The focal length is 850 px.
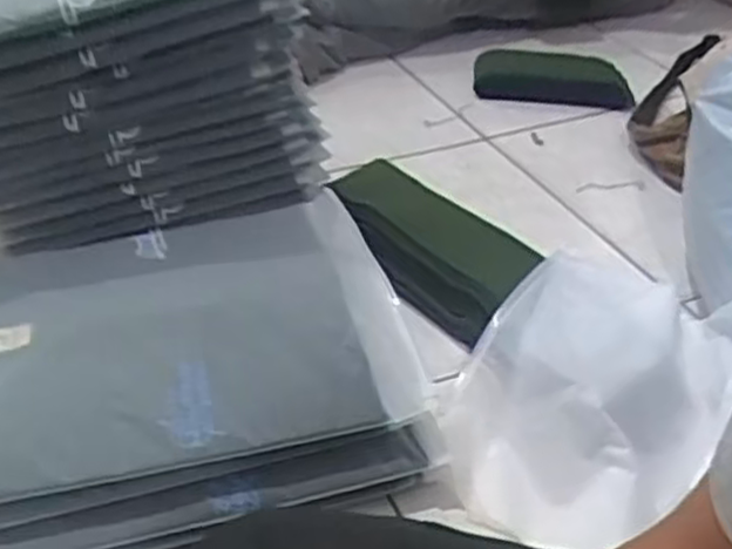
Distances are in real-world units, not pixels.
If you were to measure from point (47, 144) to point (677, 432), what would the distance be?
637 mm

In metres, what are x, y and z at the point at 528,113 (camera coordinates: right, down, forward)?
(0.242, -0.240, 1.277)

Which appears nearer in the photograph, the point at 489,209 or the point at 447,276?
the point at 447,276

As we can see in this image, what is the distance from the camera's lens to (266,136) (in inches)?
36.10

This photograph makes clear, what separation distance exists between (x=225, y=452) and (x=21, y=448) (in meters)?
0.147

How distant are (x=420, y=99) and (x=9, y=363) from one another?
81.5cm

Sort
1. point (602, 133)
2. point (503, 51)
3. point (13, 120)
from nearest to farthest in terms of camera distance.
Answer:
point (13, 120), point (602, 133), point (503, 51)

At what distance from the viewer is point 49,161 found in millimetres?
839

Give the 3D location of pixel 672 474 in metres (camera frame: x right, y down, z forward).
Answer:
(0.252, 0.164, 0.706)

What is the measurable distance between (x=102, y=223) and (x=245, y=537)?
1.608 feet

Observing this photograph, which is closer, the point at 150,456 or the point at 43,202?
the point at 150,456

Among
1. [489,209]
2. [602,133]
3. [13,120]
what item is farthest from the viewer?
[602,133]

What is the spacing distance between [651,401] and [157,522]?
42.4 cm

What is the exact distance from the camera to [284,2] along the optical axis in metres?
0.850

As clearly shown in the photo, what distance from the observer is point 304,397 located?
2.198 feet

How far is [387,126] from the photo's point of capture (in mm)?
1255

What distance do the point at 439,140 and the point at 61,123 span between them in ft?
1.849

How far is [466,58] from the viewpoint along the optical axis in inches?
56.14

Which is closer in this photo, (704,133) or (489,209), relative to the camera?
(704,133)

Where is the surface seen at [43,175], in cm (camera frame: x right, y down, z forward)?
(-31.9, -9.8, 84.2)

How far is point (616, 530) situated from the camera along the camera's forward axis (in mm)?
681

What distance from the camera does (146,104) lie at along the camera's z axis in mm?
842

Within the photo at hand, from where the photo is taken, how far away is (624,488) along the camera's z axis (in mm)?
688
